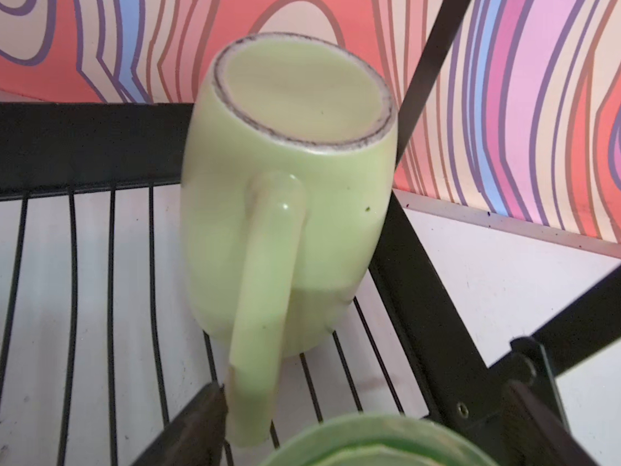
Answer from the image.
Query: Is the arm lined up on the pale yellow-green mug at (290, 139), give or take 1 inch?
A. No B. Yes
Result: A. No
